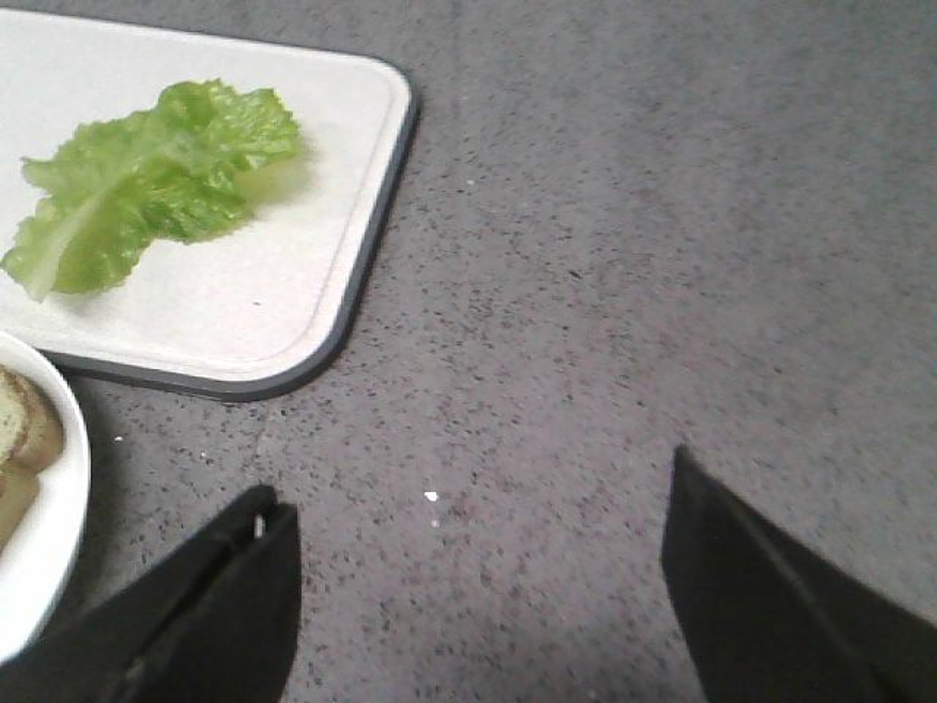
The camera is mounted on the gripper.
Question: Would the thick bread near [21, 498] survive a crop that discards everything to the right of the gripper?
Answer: Yes.

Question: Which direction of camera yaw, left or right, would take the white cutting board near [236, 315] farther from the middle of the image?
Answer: Right.

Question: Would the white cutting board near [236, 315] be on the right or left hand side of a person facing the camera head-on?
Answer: Right.

